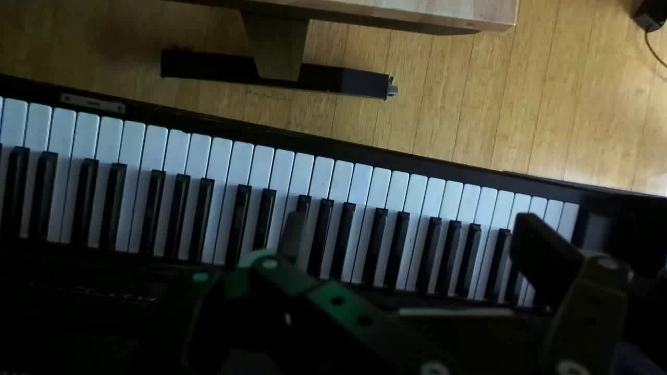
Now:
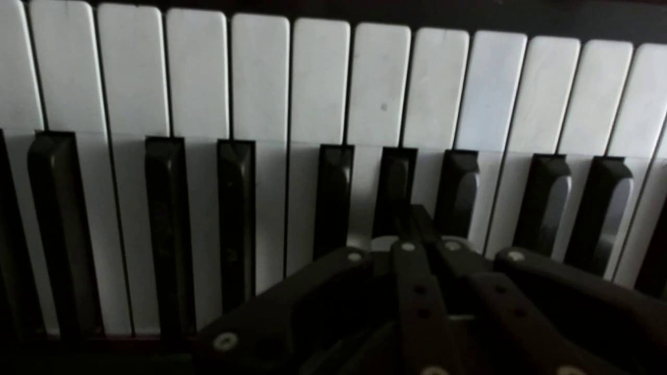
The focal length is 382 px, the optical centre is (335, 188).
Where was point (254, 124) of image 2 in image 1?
[277, 184]
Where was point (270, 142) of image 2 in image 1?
[281, 191]
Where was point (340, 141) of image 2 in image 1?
[306, 194]
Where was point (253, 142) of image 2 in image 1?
[275, 191]
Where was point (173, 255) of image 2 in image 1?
[239, 228]
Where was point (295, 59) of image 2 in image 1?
[294, 165]
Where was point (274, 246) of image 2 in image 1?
[276, 231]
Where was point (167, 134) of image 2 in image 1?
[246, 184]
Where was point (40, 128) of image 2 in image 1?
[204, 177]
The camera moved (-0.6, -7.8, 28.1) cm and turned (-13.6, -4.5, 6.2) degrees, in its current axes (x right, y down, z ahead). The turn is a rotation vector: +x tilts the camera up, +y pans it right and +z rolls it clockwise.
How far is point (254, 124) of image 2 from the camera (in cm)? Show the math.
Same point in image 1: (277, 184)
Lens distortion: small
Corrected for the turn = (277, 184) rotated by (13.6, 4.5, -6.2) degrees = (301, 97)
Shift in x = 301 - 254 = 47 px
Pixels from centre = 301 - 335 = -34 px
Depth = (focal length · move right - pixels from centre · move ahead) / shift = (382 · (-0.6) - (-34) · 28.1) / 47 = (-229.2 - (-955.4)) / 47 = 726.2 / 47 = 15.5 cm
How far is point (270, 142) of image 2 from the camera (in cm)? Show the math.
Same point in image 1: (281, 191)
Lens distortion: small
Corrected for the turn = (281, 191) rotated by (13.6, 4.5, -6.2) degrees = (306, 104)
Shift in y = 104 - 142 = -38 px
Pixels from centre = 104 - 188 = -84 px
Depth = (focal length · move down - pixels from centre · move ahead) / shift = (382 · (-7.8) - (-84) · 28.1) / (-38) = (-2979.6 - (-2360.4)) / (-38) = -619.2 / (-38) = 16.3 cm
